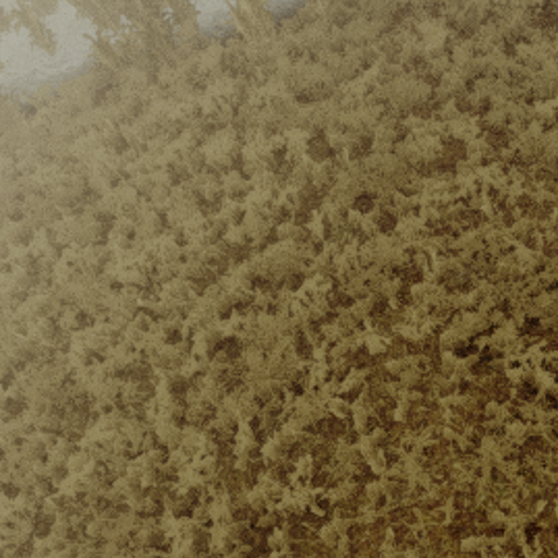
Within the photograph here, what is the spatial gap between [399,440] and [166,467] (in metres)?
2.64

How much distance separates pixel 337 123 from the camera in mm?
9455

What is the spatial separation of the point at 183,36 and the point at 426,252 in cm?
605

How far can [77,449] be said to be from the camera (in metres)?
8.66

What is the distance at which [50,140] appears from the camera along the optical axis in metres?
10.8

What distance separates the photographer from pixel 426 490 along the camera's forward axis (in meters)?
7.04

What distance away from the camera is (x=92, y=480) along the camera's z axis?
8.19 meters

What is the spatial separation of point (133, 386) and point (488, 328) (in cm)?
441

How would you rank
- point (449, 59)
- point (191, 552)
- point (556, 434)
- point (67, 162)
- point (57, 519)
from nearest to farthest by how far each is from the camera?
point (556, 434), point (191, 552), point (57, 519), point (449, 59), point (67, 162)

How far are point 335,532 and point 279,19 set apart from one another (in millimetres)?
8282

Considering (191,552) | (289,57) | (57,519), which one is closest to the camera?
(191,552)

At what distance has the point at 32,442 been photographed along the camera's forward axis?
880 cm

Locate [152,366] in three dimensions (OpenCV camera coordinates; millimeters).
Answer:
(-1531, 1004, 8285)

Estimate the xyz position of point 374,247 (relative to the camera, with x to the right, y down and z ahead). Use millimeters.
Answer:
(1205, -431, 8367)

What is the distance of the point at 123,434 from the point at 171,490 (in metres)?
1.33

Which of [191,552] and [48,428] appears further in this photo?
[48,428]

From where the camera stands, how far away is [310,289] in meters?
8.43

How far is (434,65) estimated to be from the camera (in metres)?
9.22

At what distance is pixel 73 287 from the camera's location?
29.9 ft

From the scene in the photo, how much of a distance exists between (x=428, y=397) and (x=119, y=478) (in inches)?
141

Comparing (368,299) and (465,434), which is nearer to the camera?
(465,434)

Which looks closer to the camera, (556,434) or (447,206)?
(556,434)

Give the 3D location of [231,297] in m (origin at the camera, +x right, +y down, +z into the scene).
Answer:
(-0.61, 0.19, 8.73)
